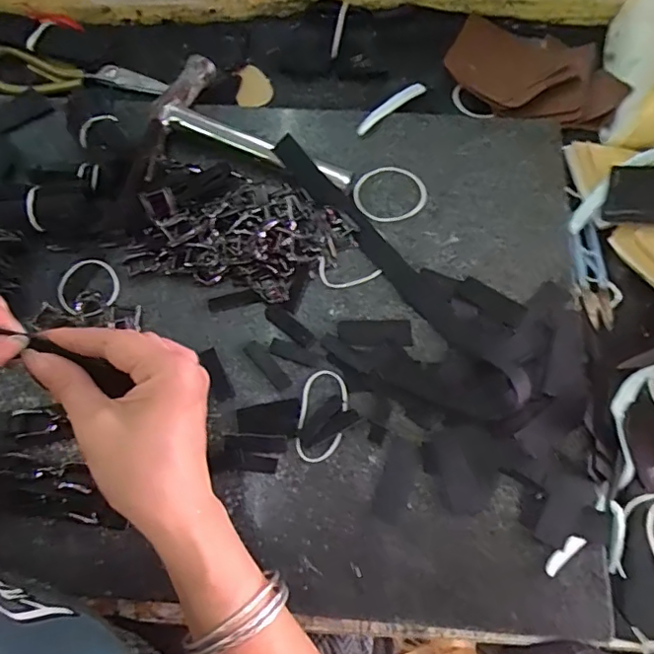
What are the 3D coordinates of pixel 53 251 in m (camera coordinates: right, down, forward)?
(-0.222, -0.062, 0.446)

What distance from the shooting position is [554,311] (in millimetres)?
427

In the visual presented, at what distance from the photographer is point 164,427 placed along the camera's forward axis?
28.1 cm

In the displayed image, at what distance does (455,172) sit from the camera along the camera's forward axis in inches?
18.48

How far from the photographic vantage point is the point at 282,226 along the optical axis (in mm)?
439

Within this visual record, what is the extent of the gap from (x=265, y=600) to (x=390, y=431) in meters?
0.15

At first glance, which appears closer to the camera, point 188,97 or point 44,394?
point 44,394

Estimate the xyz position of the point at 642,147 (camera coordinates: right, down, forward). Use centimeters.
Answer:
(26.1, -14.9, 47.2)

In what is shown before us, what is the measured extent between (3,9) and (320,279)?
0.46 m

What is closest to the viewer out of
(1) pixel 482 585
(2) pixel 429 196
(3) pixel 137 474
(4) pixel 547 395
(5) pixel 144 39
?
(3) pixel 137 474

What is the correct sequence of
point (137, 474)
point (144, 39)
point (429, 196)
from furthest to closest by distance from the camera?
1. point (144, 39)
2. point (429, 196)
3. point (137, 474)

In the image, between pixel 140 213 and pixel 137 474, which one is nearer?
pixel 137 474

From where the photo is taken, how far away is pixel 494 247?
1.469 ft

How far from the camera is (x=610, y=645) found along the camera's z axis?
365 mm

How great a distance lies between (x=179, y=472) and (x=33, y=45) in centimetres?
48.2

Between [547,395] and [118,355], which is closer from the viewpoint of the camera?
[118,355]

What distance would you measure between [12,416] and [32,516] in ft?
0.24

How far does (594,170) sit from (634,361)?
0.16 metres

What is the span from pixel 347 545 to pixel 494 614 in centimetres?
9.8

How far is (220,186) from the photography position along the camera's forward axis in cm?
44.8

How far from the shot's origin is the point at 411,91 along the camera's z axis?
0.51 meters

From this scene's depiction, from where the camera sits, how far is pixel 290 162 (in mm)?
445

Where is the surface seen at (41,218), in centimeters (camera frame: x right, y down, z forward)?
(-22.7, -8.7, 43.7)
